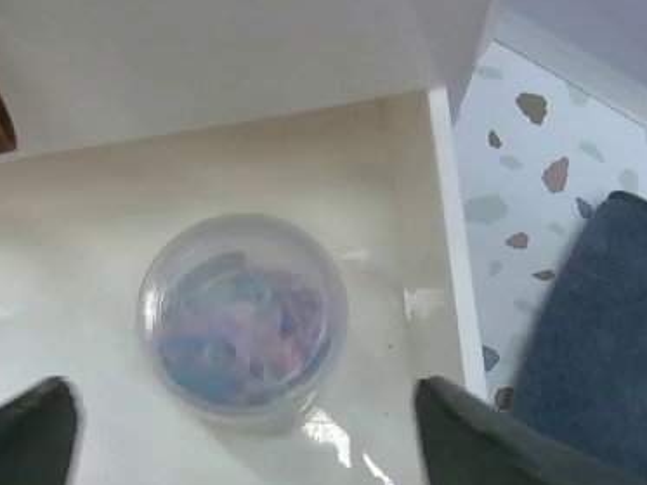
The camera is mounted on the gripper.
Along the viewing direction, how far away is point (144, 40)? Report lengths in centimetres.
15.4 centimetres, roughly.
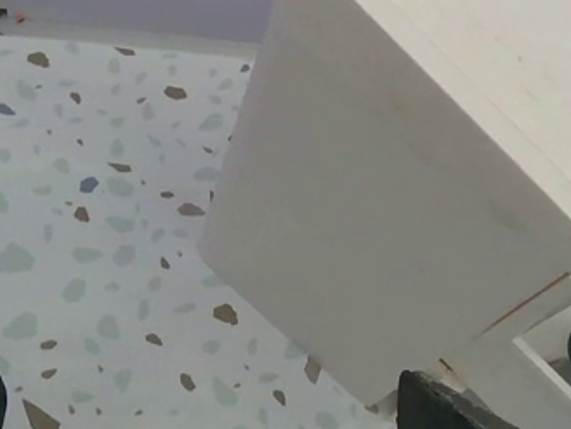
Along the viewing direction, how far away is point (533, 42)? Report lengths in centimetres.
33.7 centimetres, roughly.
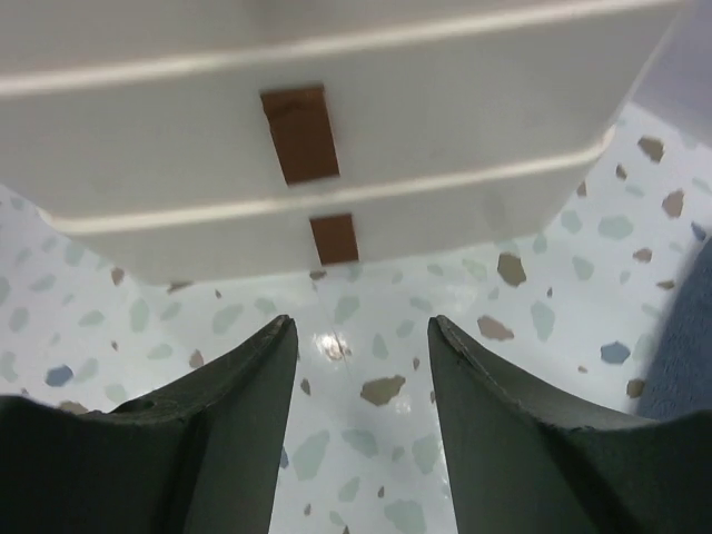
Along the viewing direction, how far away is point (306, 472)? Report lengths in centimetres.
22.6 centimetres, roughly.
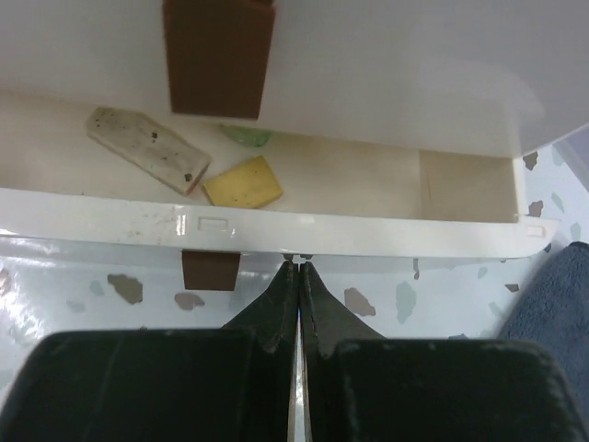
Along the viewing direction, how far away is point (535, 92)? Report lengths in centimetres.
10.3 centimetres, roughly.
